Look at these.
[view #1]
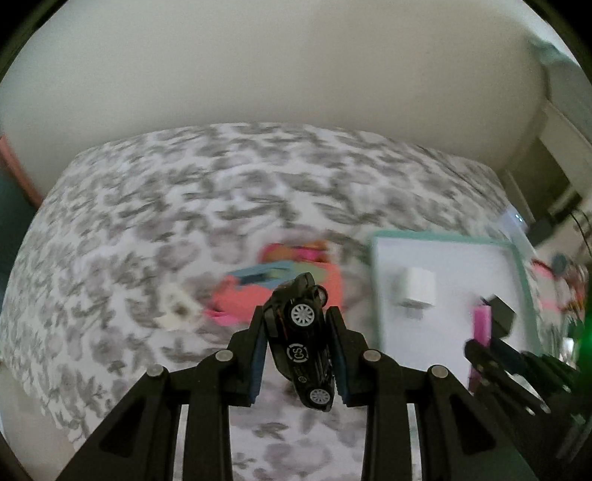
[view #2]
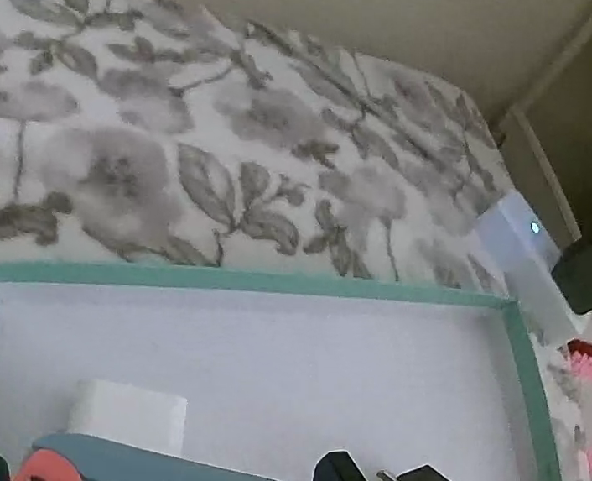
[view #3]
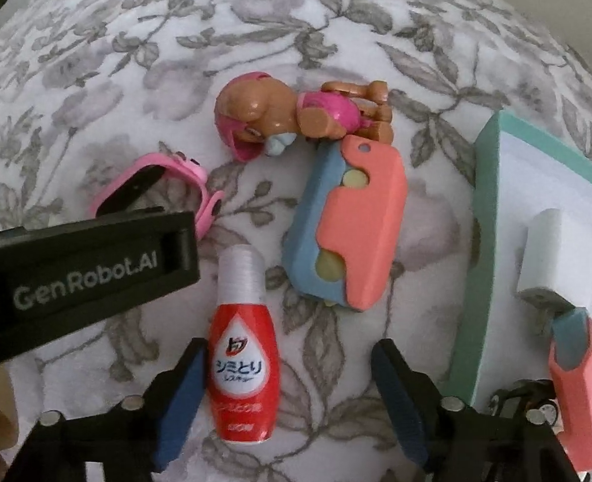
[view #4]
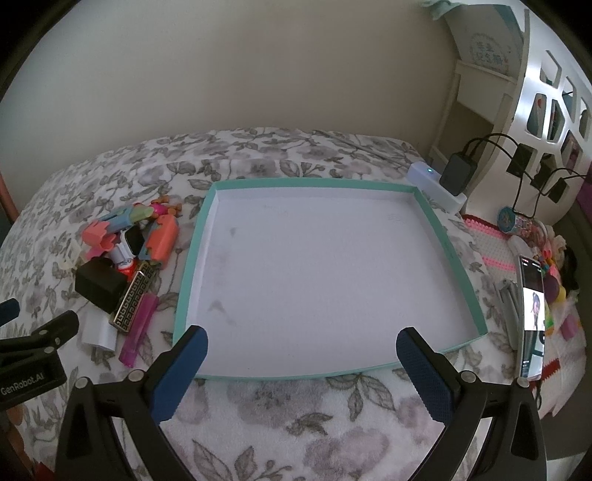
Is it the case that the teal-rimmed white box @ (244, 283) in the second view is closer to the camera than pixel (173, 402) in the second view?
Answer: No.
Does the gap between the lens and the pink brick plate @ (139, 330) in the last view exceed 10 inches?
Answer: No.
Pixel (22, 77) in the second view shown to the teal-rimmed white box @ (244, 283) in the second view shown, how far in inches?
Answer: About 7.2 inches.
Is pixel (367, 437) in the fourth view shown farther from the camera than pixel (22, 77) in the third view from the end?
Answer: No.
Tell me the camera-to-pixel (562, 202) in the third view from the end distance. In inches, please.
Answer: About 19.0 inches.
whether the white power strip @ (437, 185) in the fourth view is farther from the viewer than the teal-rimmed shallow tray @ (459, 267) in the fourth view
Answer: Yes.
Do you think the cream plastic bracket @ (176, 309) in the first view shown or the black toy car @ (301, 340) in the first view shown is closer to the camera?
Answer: The black toy car.
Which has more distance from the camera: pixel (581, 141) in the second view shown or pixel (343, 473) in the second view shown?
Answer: Pixel (581, 141) in the second view shown.
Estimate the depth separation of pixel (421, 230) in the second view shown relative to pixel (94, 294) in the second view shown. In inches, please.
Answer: About 5.5 inches.
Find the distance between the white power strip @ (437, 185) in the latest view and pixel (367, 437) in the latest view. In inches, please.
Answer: About 14.6 inches.
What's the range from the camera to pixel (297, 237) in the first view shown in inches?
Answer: About 11.5 inches.
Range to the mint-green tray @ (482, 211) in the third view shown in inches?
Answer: About 4.7 inches.
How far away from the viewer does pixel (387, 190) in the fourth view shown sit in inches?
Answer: About 11.8 inches.
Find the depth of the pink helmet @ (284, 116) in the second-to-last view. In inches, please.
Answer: About 4.6 inches.
